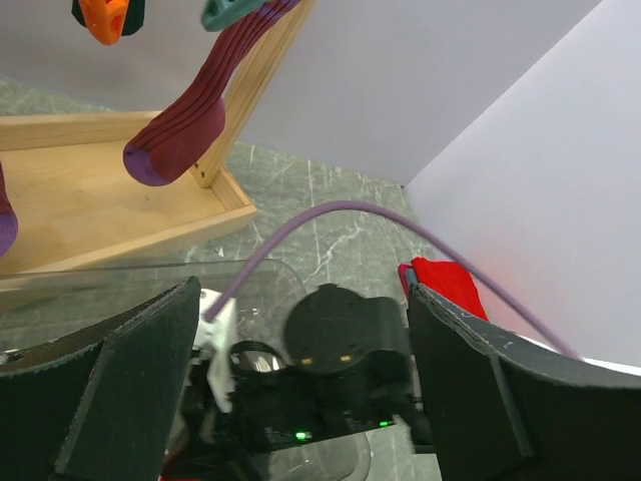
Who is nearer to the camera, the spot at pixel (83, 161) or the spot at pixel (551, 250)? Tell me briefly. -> The spot at pixel (83, 161), I think.
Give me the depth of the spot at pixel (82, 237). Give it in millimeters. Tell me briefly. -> 516 mm from the camera.
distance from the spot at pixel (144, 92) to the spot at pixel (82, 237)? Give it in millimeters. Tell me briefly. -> Roughly 311 mm in a straight line.
